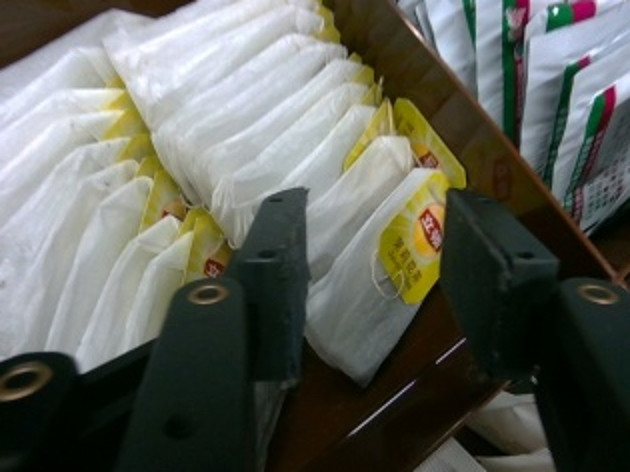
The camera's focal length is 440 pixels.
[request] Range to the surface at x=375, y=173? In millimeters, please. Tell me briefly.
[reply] About 113 millimeters.
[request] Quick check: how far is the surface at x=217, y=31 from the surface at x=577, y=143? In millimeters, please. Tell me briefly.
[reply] Close to 97 millimeters.
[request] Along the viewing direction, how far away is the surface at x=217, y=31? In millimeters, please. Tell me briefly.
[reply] 112 millimeters, roughly.
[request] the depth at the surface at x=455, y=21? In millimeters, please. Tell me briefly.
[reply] It's roughly 107 millimeters from the lens.
